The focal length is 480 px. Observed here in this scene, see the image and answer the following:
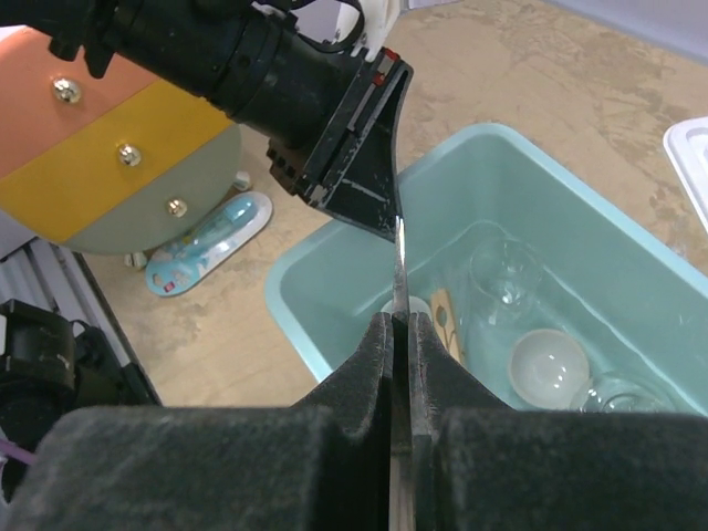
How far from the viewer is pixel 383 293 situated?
0.392 metres

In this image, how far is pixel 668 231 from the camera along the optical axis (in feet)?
1.416

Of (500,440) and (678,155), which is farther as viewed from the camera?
(678,155)

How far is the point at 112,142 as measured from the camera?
0.473 m

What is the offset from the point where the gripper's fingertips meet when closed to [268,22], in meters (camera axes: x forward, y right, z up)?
(0.097, -0.057, 0.138)

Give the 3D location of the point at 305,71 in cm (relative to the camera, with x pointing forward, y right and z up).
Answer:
(25.7, -2.5, 10.1)

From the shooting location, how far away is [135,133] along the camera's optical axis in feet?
1.577

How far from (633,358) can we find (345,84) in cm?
28.2

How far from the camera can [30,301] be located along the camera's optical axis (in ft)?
1.995

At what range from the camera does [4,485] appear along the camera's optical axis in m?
0.480

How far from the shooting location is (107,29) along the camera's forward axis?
223mm

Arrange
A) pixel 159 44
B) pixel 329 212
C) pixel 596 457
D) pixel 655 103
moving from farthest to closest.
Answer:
pixel 655 103, pixel 329 212, pixel 159 44, pixel 596 457

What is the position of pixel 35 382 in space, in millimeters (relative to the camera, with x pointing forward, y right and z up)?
(376, -232, -86)

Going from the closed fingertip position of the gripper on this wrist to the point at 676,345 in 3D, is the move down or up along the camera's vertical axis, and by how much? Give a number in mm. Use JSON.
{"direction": "down", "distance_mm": 35}

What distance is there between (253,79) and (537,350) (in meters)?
0.293

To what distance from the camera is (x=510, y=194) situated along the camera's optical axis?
36.2cm

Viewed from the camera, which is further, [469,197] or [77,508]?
[469,197]

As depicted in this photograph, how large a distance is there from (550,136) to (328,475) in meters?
0.567

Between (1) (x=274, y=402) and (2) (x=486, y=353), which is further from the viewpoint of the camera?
(1) (x=274, y=402)

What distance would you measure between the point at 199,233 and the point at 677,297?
0.490m

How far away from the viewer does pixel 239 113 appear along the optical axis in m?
0.262

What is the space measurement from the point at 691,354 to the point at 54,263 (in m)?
0.685

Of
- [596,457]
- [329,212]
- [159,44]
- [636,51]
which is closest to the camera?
[596,457]

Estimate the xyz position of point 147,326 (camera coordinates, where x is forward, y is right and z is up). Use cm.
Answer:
(54.6, -22.2, -6.7)

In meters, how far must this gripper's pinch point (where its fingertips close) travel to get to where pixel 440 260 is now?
0.265

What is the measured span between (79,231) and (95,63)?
0.313 metres

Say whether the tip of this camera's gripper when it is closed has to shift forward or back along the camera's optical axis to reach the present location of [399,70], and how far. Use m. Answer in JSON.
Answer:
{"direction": "forward", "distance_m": 0.121}
